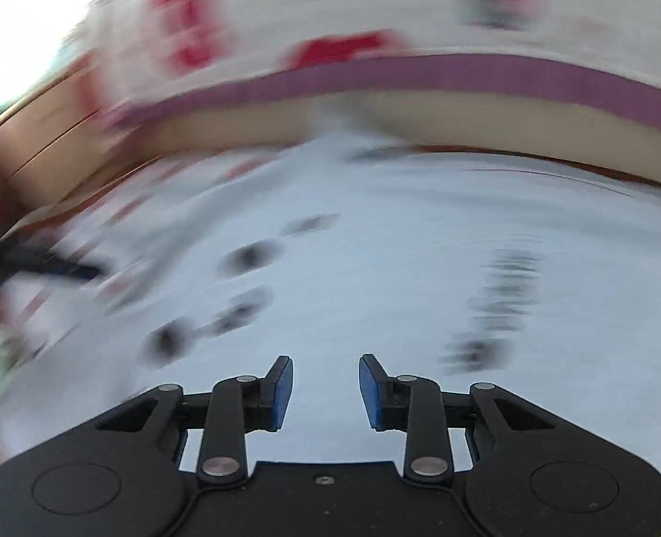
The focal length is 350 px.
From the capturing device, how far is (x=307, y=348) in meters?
0.262

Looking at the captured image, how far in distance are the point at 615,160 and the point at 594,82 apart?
0.110 metres

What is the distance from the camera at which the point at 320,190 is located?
433mm

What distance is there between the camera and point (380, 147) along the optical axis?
487mm

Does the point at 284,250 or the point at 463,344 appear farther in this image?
the point at 284,250

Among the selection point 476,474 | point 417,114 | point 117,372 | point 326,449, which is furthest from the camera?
point 417,114

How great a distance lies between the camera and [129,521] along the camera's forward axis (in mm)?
36

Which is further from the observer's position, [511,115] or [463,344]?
[511,115]

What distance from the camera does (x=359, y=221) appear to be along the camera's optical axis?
36.3 centimetres

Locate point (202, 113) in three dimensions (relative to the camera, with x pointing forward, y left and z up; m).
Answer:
(0.671, 0.270, 0.330)

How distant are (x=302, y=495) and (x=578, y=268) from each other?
0.936ft

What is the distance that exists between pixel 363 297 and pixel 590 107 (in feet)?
1.213

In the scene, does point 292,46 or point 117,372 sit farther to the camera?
point 292,46

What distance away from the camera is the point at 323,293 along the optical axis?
301 millimetres

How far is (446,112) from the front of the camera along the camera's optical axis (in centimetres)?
43.4

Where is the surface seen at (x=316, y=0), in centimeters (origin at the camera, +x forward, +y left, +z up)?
(39.3, 1.9, 37.7)

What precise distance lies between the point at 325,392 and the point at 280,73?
0.496 meters

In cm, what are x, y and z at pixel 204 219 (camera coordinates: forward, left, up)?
(46.1, 17.1, 6.8)

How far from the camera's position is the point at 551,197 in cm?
31.7

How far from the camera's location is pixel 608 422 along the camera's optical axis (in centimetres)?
14.8

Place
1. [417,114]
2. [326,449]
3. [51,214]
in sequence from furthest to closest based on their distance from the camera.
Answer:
[51,214] → [417,114] → [326,449]

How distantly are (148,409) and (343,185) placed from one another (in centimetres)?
38.1

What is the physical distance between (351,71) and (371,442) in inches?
18.50
